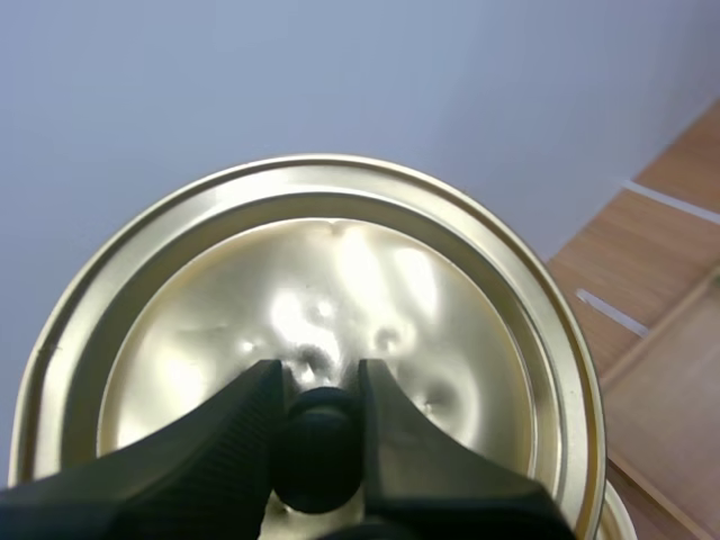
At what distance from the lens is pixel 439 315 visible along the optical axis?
0.145 meters

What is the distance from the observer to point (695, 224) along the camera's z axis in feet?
1.639

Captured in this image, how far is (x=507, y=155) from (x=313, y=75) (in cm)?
22.0

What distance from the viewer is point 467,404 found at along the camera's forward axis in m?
0.141

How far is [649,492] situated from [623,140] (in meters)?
0.378

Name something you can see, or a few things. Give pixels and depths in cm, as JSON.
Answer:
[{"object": "lid", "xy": [316, 326], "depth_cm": 14.3}]

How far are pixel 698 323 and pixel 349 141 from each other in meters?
0.392

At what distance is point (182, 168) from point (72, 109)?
6.0 centimetres

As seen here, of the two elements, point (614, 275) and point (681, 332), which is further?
point (614, 275)

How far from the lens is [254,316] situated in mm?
143

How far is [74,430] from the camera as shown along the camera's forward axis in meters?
0.131

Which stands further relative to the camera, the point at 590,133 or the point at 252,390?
the point at 590,133

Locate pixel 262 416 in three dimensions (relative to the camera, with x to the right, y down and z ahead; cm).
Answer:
(-2.6, 3.7, 10.9)

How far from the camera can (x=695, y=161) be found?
54.6 centimetres

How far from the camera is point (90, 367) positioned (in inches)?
5.27

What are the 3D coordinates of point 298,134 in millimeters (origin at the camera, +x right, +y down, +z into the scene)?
(-46, -89, 288)

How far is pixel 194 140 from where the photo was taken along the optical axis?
10.00 inches

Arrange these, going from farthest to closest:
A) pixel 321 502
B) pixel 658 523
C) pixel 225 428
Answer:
pixel 658 523
pixel 321 502
pixel 225 428
